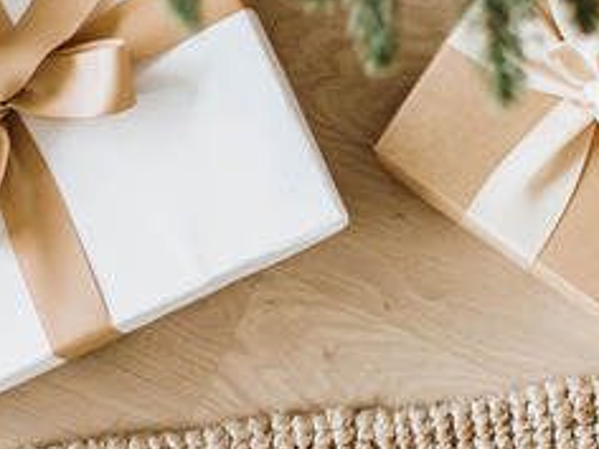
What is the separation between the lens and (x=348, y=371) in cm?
102

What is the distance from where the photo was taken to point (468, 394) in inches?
40.1

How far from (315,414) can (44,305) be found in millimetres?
232

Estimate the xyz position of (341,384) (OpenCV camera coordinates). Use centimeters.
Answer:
(3, 12, 102)

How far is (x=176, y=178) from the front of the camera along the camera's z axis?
0.90m

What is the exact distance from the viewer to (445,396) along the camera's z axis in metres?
1.02

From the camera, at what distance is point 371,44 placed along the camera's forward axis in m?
0.58

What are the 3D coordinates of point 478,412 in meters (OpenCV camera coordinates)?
(0.13, 0.14, 1.00)

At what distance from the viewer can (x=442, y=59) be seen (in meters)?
0.93

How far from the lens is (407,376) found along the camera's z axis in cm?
102

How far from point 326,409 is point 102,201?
0.25 m

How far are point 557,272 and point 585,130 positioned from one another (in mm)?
101

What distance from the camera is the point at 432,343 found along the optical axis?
3.34 ft

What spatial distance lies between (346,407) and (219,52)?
29 centimetres

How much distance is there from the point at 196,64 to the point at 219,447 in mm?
296

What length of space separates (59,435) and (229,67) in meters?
0.32

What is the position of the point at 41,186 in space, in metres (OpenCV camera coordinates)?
(-0.17, -0.03, 0.90)

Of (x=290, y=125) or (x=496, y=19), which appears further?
(x=290, y=125)

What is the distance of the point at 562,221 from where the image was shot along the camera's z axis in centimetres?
93
